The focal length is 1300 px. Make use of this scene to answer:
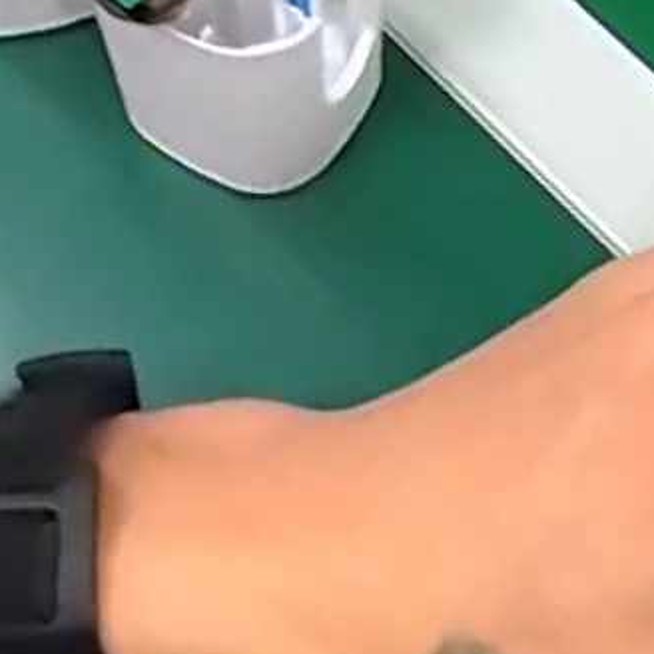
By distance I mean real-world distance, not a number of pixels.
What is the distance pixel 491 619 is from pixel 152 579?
0.06 meters

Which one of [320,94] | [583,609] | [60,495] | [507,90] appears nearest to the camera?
[583,609]

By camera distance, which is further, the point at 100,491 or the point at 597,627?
the point at 100,491

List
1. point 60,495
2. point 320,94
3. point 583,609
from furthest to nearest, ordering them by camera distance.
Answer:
point 320,94 → point 60,495 → point 583,609

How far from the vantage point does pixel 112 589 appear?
221mm

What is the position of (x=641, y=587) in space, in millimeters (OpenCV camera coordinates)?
(47, 39, 195)

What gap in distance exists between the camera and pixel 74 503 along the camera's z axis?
22.2cm

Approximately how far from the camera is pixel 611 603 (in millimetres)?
196

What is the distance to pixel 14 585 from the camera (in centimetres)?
21.7

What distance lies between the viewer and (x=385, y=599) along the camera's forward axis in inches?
8.26

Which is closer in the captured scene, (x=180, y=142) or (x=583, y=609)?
(x=583, y=609)

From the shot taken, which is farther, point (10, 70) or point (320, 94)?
point (10, 70)

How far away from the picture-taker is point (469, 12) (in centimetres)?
31.2

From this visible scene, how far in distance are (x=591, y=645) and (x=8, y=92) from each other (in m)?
0.20

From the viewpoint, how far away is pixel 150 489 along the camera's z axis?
0.754 ft

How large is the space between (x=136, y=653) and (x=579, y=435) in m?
0.08

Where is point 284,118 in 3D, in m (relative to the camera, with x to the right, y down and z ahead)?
(-0.009, -0.044, 0.271)

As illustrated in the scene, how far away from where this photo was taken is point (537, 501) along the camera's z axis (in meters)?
0.20

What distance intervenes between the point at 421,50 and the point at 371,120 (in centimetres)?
2.0

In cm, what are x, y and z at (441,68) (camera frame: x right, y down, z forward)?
(2.7, -6.1, 30.4)

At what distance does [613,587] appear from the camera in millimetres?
196
